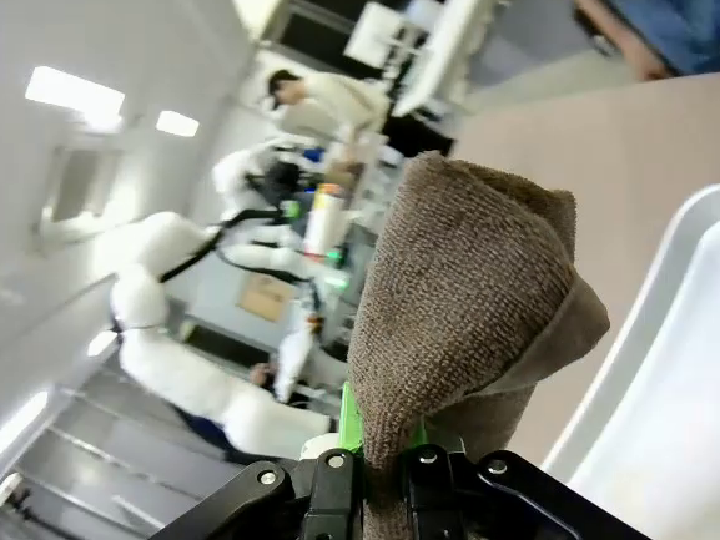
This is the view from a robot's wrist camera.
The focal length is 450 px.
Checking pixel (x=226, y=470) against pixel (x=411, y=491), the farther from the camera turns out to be pixel (x=226, y=470).
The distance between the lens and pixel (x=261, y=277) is 315.2 centimeters.
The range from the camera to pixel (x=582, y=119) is 51.8 centimeters.
